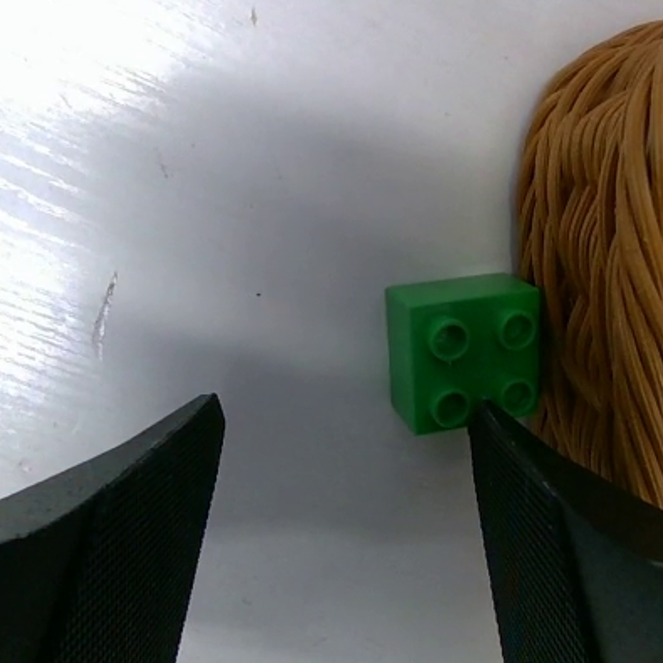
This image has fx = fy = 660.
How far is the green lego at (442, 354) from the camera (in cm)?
14.7
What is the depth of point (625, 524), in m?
0.079
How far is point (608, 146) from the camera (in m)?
0.114
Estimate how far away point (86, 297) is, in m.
0.139
